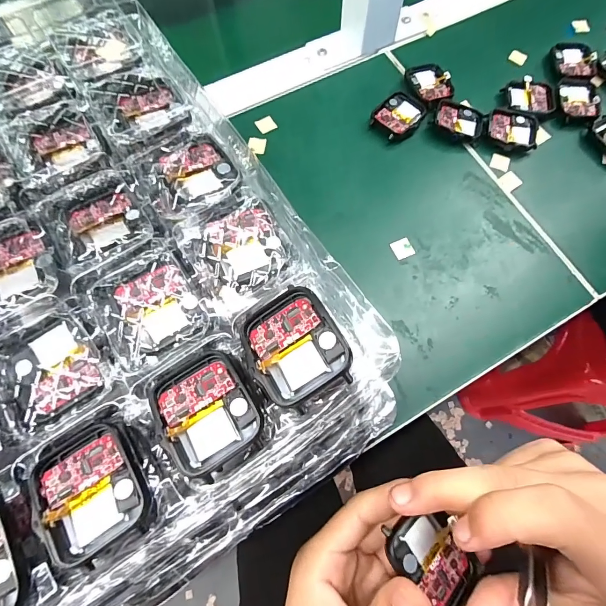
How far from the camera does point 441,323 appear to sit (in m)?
0.264

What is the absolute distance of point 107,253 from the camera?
17.6cm

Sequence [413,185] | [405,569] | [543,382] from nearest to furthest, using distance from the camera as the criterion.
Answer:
[405,569]
[413,185]
[543,382]

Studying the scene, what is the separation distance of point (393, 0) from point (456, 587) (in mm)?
428

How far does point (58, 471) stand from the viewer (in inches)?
5.79

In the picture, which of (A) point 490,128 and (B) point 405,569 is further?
(A) point 490,128

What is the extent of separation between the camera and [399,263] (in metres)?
0.281

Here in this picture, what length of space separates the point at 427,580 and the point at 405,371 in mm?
124

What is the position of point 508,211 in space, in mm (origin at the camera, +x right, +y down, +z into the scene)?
(172, -77, 291)

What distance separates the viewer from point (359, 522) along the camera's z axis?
18.7 cm

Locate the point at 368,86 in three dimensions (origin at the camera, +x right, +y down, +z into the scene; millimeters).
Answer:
(63, -204, 336)

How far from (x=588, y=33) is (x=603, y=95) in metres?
0.084

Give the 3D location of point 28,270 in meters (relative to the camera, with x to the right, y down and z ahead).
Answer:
(-0.135, -0.016, 0.183)

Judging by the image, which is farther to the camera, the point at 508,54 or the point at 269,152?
the point at 508,54

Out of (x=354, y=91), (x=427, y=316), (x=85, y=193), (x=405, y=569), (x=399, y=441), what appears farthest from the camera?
(x=399, y=441)

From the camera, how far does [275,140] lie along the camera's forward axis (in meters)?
0.320

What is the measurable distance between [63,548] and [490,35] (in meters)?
0.514

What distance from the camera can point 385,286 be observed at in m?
0.274

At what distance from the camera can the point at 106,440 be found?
0.150 meters

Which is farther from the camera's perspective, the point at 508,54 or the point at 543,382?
the point at 543,382

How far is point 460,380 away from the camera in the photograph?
0.250 meters

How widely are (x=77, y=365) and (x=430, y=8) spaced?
1.495 feet

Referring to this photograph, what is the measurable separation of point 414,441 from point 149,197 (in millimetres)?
483
